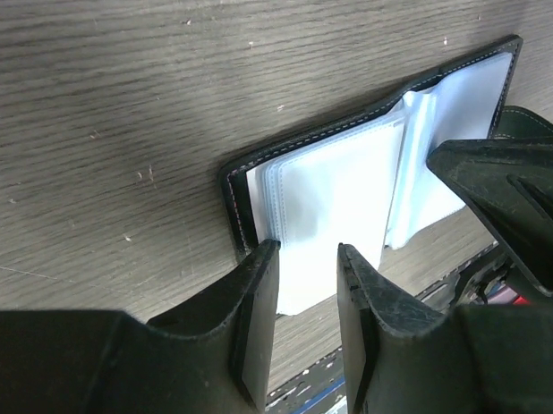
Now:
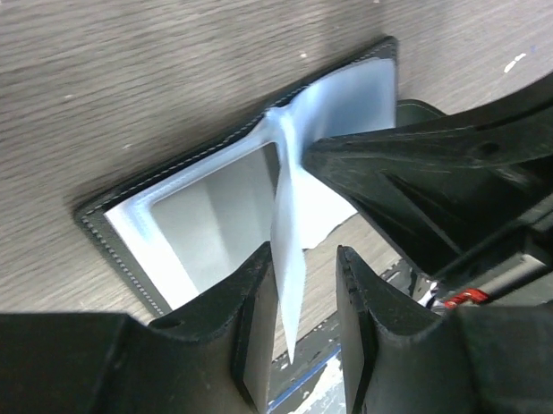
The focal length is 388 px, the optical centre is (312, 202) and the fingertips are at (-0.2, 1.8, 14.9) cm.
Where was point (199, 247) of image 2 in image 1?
[310, 228]
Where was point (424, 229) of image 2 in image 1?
[549, 242]
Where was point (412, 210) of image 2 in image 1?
[542, 221]
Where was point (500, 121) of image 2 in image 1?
out of view
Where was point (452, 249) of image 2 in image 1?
out of view
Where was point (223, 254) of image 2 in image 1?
[323, 239]
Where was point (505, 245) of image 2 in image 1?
out of view
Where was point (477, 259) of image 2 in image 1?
out of view
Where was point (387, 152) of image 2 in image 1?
[532, 160]
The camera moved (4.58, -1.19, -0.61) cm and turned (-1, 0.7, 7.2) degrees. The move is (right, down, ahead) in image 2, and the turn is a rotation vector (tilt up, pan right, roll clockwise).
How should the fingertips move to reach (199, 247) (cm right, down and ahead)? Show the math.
In image 1: (310, 228)
Lens distortion: small
Corrected for the turn = (310, 228) rotated by (1, -0.7, -7.2) degrees = (308, 222)
Disparity in x = 308 - 199 = 109 px
Pixels from centre = 308 - 312 = -4 px
Depth = (focal length × move right - pixels from centre × move ahead) / disparity = (388 × 4.58 - (-4) × (-0.61)) / 109 = (1777.04 - 2.44) / 109 = 1774.6 / 109 = 16.3 cm
Right of the camera = (x - centre x) × depth / focal length = (199 - 312) × 16.3 / 388 = -4.7 cm
Down from the camera = (y - centre y) × depth / focal length = (247 - 202) × 16.3 / 388 = 1.9 cm
From the fingertips = (right, down, depth) - fingertips = (-4.7, 1.9, 16.3) - (-0.2, 1.8, 14.9) = (-4.5, 0.1, 1.4) cm
If I closed now, would that point be between the fingertips? maybe
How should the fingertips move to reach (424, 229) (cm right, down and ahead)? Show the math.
In image 1: (549, 242)
Lens distortion: small
Corrected for the turn = (549, 242) rotated by (1, -0.7, -7.2) degrees = (545, 205)
Disparity in x = 545 - 424 = 121 px
Pixels from centre = 545 - 312 = 233 px
Depth = (focal length × move right - pixels from centre × move ahead) / disparity = (388 × 4.58 - 233 × (-0.61)) / 121 = (1777.04 - (-142.13)) / 121 = 1919.17 / 121 = 15.9 cm
Right of the camera = (x - centre x) × depth / focal length = (424 - 312) × 15.9 / 388 = 4.6 cm
Down from the camera = (y - centre y) × depth / focal length = (229 - 202) × 15.9 / 388 = 1.1 cm
From the fingertips = (right, down, depth) - fingertips = (4.6, 1.1, 15.9) - (-0.2, 1.8, 14.9) = (4.8, -0.7, 1.0) cm
If I closed now, would that point be between the fingertips? maybe
